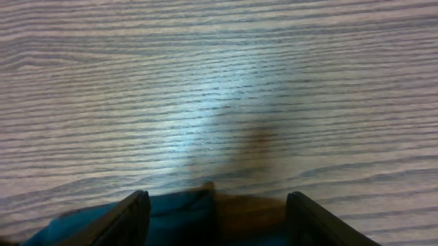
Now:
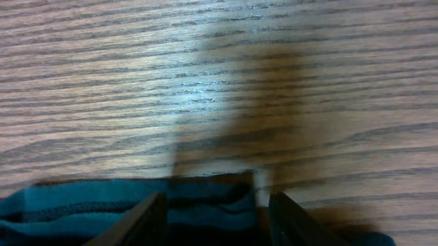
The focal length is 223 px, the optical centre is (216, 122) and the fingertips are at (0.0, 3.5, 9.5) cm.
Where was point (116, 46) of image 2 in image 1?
[149, 114]
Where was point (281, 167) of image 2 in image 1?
[257, 196]
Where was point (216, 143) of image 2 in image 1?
[212, 179]
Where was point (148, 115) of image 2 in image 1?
[166, 159]
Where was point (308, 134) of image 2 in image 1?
[274, 172]
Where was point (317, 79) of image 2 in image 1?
[277, 136]
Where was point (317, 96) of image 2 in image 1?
[278, 146]
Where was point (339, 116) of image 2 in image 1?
[294, 159]
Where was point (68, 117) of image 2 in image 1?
[108, 161]
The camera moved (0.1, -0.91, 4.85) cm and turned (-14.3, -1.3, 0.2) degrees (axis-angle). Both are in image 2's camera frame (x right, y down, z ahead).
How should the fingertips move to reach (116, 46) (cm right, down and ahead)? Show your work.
Same point in image 1: (149, 114)
Lens distortion: small
With the camera's turn undone = (149, 114) rotated by (14.3, 1.3, -0.2) degrees = (152, 57)
Shift in x = 152 − 116 = 36 px
Pixels from centre = 152 − 216 = -64 px
Depth = (focal length × move right − pixels from centre × move ahead) ÷ shift = (223 × 0.1 − (-64) × 4.85) ÷ 36 = (22.3 − (-310.4)) ÷ 36 = 332.7 ÷ 36 = 9.2 cm
Right of the camera = (x − centre x) × depth ÷ focal length = (116 − 216) × 9.2 ÷ 223 = -4.1 cm
Down from the camera = (y − centre y) × depth ÷ focal length = (46 − 122) × 9.2 ÷ 223 = -3.1 cm
Offset = (right, down, depth) − fingertips = (-4.1, -3.1, 9.2) − (0.0, 3.5, 9.5) = (-4.1, -6.6, -0.3) cm
Between the fingers? no
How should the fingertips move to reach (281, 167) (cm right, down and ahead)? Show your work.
Same point in image 1: (257, 196)
Lens distortion: small
With the camera's turn undone = (257, 196) rotated by (14.3, 1.3, -0.2) degrees = (260, 138)
Shift in y = 138 − 167 = -29 px
Pixels from centre = 138 − 122 = 16 px
Depth = (focal length × move down − pixels from centre × move ahead) ÷ shift = (223 × (-0.91) − 16 × 4.85) ÷ (-29) = (-202.93 − 77.6) ÷ (-29) = -280.53 ÷ (-29) = 9.7 cm
Right of the camera = (x − centre x) × depth ÷ focal length = (281 − 216) × 9.7 ÷ 223 = 2.8 cm
Down from the camera = (y − centre y) × depth ÷ focal length = (167 − 122) × 9.7 ÷ 223 = 2.0 cm
Offset = (right, down, depth) − fingertips = (2.8, 2.0, 9.7) − (0.0, 3.5, 9.5) = (2.8, -1.5, 0.2) cm
Between the fingers? maybe
